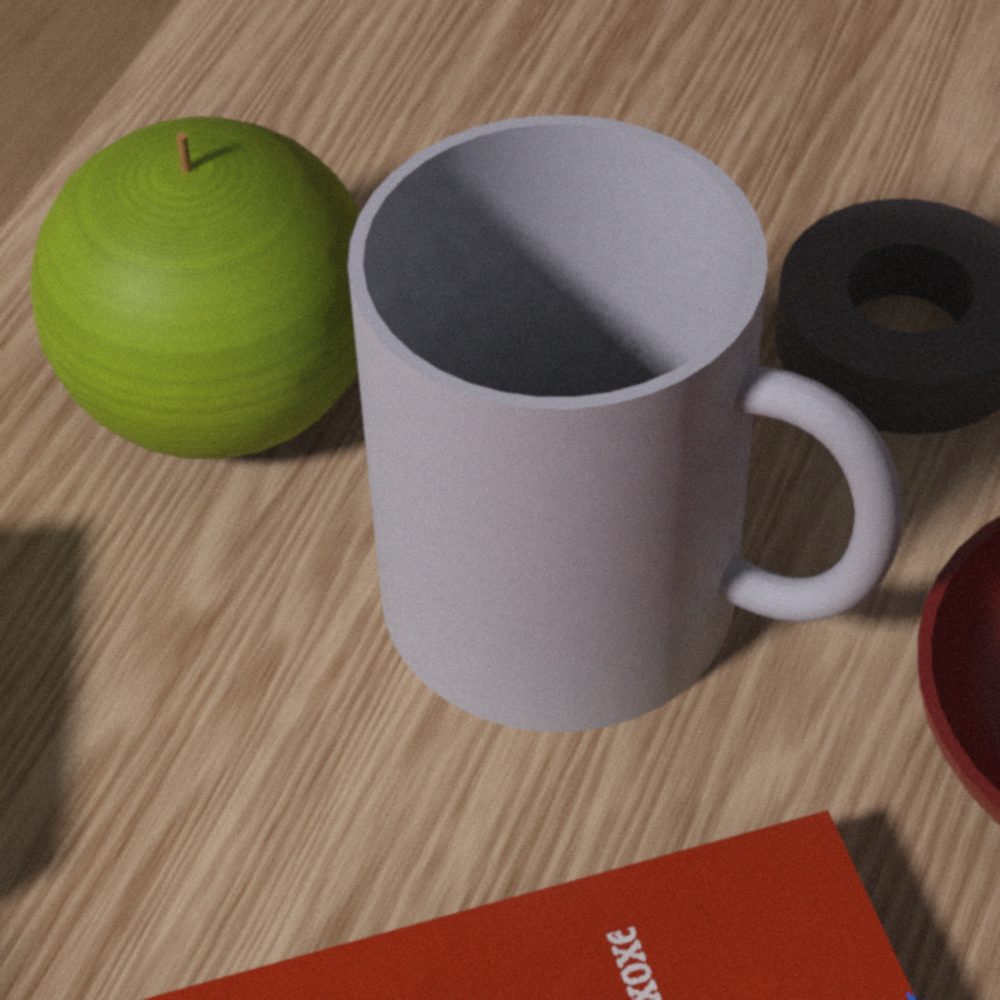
what depth is the mug @ <588, 496> at
18.1 inches

is the spot at <767, 904> further away than 30 inches from cam
(yes/no)
no

What depth does the camera see the spot at <934, 707> at?
19.3 inches

Depth estimate for the spot at <886, 244>, please.
23.5 inches

Checking: how far is the spot at <456, 372> from my camera right now?
21.3 inches

please estimate depth for the spot at <381, 878>
19.7 inches

Estimate the camera's range to the spot at <695, 239>.
19.6 inches

